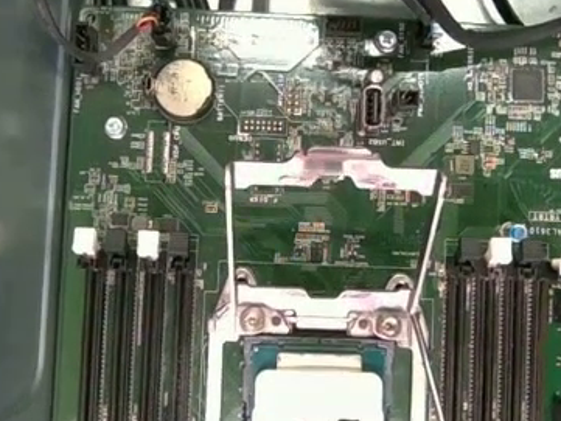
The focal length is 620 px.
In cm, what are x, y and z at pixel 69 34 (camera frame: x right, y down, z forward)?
(-7.3, -6.1, 21.5)

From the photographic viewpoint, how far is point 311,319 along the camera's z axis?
20.9 cm

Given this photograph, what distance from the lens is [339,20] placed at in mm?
217

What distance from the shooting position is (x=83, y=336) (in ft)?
0.686

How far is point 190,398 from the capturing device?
21.2cm

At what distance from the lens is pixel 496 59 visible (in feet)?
0.720

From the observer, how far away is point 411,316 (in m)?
0.211

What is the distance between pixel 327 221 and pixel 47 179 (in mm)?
96

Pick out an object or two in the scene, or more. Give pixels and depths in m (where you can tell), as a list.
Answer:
- cpu cover [333, 163]: 0.215 m
- thin lever rod [423, 269]

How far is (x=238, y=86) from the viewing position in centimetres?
21.8

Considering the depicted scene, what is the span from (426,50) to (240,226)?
0.091 meters

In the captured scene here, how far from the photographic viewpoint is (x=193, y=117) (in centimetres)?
21.4

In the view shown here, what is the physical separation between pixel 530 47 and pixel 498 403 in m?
0.127

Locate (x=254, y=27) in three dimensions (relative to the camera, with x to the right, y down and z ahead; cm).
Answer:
(-0.9, -6.5, 21.9)

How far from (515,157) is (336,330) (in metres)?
0.088
